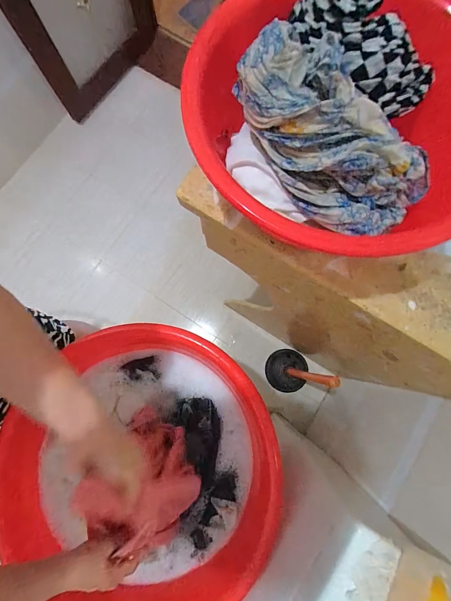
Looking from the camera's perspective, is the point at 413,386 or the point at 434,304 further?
the point at 413,386

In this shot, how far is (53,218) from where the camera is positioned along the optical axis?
4.262 feet

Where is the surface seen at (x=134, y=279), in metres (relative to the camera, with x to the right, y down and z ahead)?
(-0.407, -0.093, 1.257)

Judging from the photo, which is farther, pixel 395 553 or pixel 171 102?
pixel 171 102

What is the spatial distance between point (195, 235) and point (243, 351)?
0.52m

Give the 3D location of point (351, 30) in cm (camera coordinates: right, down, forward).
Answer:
(11.9, -25.6, 26.7)

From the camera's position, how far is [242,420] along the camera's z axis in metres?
0.60

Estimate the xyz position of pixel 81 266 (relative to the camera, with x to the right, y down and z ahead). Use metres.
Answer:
(-0.652, -0.155, 1.284)

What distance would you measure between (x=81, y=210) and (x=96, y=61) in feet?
2.08

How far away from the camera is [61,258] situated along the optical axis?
128.1 cm

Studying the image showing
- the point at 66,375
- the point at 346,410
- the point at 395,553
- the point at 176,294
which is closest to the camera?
the point at 66,375

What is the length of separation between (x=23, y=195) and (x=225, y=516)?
4.832ft

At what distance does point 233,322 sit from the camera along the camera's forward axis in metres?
1.13

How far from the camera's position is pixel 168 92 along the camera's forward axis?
1.25 meters

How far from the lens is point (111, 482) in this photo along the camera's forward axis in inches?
12.02

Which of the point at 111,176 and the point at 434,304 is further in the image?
the point at 111,176

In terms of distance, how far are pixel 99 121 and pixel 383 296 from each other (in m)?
1.49

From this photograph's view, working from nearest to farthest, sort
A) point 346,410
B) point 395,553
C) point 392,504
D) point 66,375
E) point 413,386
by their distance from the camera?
point 66,375
point 395,553
point 392,504
point 413,386
point 346,410

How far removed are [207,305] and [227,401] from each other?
1.961ft

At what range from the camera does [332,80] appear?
0.24m

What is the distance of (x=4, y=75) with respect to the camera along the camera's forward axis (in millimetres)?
1045

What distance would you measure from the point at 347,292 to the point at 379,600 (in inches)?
14.62

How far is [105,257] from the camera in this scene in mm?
1297
